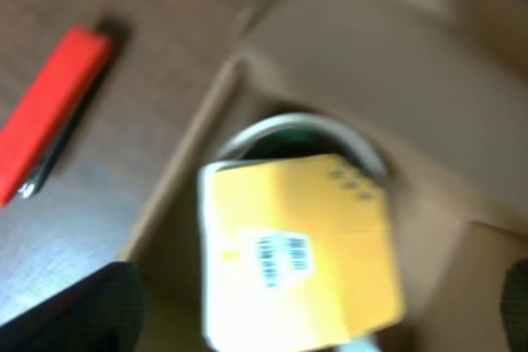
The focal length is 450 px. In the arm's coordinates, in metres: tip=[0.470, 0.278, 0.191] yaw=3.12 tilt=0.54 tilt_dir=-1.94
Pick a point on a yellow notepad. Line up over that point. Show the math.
Yellow notepad: at (301, 274)
Going straight down, the gripper lands at: (275, 227)
Offset right in the picture ~ 0.011 m
Offset up in the picture ~ -0.020 m
Picture right, in the arm's axes = (cos(yaw), sin(yaw)) = (cos(3.12), sin(3.12)) = (-1.000, 0.022)
Picture up, in the arm's axes = (-sin(yaw), cos(yaw)) = (-0.022, -1.000)
Move = offset right * picture right + offset up * picture up = 0.011 * (-1.000, 0.022) + (-0.020) * (-0.022, -1.000) = (-0.011, 0.020) m
Goal = tip + move = (0.470, 0.278) + (-0.011, 0.020) = (0.459, 0.298) m
Length of the move = sqrt((-0.011)**2 + 0.020**2) = 0.023 m
Already lined up (within 0.02 m)? 0.023 >= 0.02, so no
